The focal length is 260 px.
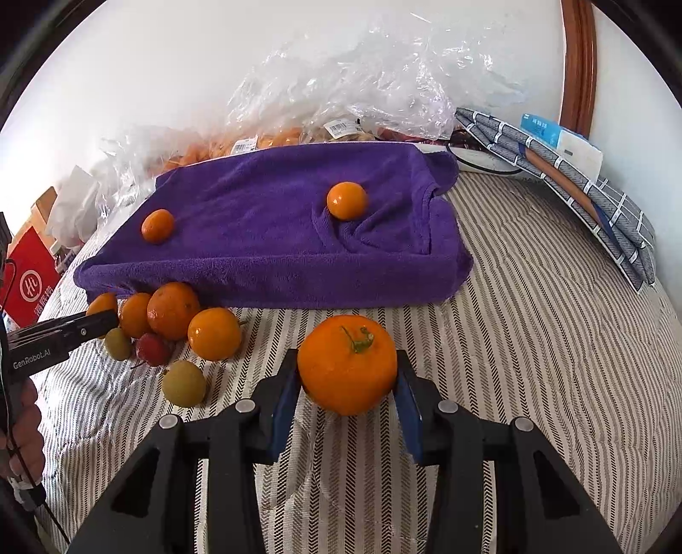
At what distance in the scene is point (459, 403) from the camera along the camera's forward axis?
4.70 inches

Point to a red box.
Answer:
(30, 281)

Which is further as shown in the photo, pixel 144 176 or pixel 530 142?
pixel 144 176

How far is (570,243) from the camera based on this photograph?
0.194 metres

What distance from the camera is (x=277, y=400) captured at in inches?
3.17

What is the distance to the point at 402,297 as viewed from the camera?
0.153 meters

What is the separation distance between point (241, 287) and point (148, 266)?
88mm

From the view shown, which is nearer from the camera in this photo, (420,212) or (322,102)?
(420,212)

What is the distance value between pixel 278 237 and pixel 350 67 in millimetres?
327

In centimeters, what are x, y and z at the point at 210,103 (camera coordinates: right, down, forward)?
(-25.6, -35.1, 35.4)

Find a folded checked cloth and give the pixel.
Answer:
(597, 204)

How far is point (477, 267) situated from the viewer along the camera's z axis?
181 millimetres

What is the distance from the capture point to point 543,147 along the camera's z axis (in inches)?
7.83

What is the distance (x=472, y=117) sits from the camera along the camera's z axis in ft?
0.870

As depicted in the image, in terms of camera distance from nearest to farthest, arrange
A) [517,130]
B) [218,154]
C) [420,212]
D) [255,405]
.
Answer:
[255,405], [420,212], [517,130], [218,154]

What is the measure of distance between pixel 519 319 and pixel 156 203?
0.396m

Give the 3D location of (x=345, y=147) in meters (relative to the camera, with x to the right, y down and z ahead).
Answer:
(0.000, -0.167, 0.276)

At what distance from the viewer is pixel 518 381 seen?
12.0cm

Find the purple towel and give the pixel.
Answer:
(277, 255)

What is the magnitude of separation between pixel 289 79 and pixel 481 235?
392 millimetres
